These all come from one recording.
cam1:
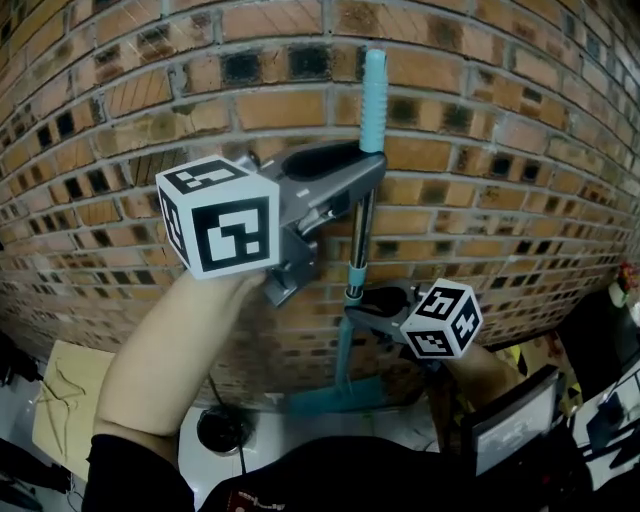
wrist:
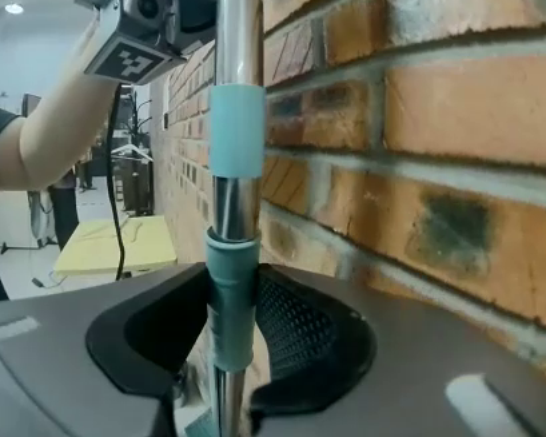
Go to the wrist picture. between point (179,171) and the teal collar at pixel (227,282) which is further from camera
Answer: point (179,171)
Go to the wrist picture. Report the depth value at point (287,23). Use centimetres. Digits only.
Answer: 13.8
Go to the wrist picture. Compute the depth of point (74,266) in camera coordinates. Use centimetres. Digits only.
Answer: 69.6
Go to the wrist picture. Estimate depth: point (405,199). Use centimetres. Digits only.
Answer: 11.1
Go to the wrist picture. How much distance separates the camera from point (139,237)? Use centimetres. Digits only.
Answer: 107.2
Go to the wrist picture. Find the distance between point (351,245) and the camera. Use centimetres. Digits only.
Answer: 14.7
